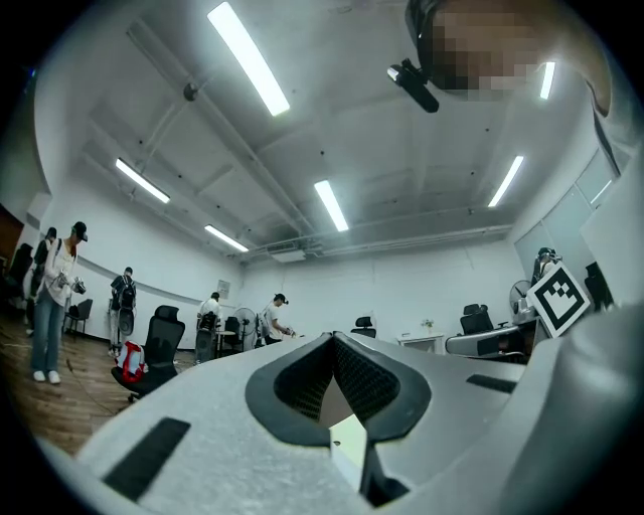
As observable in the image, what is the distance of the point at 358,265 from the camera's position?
3899 millimetres

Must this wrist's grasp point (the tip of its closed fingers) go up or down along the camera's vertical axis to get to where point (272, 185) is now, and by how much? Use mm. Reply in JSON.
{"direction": "up", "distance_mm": 1493}

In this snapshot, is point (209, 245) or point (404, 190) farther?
point (209, 245)

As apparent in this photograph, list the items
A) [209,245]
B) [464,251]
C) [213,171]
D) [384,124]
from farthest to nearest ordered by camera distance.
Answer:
[209,245]
[464,251]
[213,171]
[384,124]

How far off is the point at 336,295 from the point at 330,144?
3278 millimetres

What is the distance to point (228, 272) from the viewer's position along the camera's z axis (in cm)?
458.4

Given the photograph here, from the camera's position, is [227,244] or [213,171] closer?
[213,171]

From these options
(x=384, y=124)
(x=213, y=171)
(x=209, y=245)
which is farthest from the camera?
(x=209, y=245)

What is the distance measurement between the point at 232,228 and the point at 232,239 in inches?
18.52

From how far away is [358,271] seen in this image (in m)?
3.84

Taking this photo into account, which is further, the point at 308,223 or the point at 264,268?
the point at 264,268

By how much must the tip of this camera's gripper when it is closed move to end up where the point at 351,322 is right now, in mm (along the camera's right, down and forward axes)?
(572, 1484, 3318)

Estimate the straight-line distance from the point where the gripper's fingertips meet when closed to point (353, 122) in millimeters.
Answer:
2790

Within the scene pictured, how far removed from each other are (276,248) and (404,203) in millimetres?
3604

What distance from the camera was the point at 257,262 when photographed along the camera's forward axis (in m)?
5.16

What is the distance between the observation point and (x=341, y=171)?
2.70m

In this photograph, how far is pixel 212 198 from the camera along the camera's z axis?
9.393 feet

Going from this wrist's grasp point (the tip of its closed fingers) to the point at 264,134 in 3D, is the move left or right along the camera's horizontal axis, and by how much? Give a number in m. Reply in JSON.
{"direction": "left", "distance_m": 1.010}

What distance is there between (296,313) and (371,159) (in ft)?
13.16

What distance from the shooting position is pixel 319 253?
394.7cm

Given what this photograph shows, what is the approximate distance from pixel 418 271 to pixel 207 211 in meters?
5.11

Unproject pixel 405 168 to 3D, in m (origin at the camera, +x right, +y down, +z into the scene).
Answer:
(1.540, -1.774, 2.573)

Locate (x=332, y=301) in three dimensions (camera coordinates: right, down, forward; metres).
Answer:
(0.136, 1.108, 3.776)

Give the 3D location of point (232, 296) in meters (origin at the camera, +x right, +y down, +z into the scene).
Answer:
(-3.182, 1.303, 4.584)

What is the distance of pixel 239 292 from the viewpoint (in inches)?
192.94

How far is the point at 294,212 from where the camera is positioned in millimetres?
3542

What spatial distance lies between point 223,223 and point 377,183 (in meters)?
3.73
